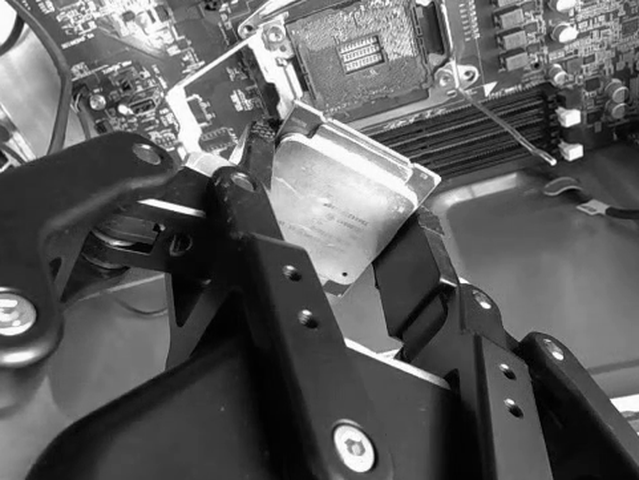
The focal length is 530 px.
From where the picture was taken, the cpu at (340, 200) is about 148 millimeters away.
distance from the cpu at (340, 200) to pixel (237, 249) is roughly 59 millimeters
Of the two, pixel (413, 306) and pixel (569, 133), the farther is pixel (569, 133).
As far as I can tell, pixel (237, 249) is 94 millimeters from the camera.
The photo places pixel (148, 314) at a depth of 301 millimeters.
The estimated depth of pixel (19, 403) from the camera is 64 millimeters.
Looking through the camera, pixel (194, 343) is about 100 millimeters away.
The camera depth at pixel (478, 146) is 280 millimeters.
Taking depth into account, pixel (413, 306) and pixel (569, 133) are 175 millimeters apart.
